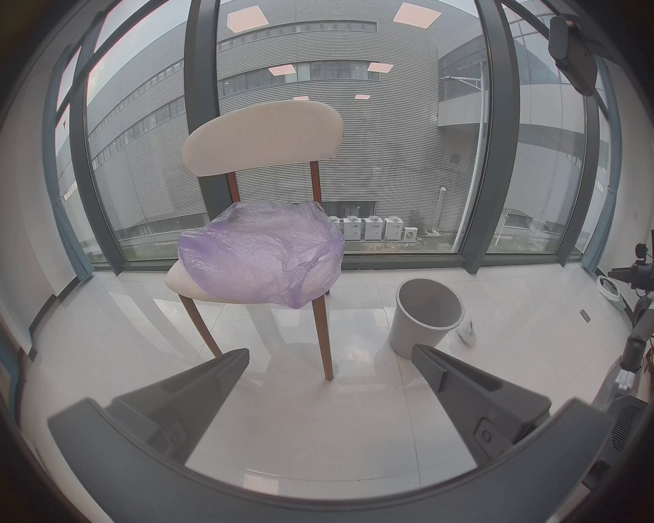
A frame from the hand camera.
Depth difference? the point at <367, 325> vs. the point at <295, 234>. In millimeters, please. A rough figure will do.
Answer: 332 mm
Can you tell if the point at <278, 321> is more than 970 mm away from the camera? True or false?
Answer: false
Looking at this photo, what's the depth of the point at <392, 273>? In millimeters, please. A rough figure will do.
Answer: 985 mm
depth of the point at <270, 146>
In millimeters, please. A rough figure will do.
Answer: 432 mm
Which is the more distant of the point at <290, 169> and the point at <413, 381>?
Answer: the point at <290, 169>
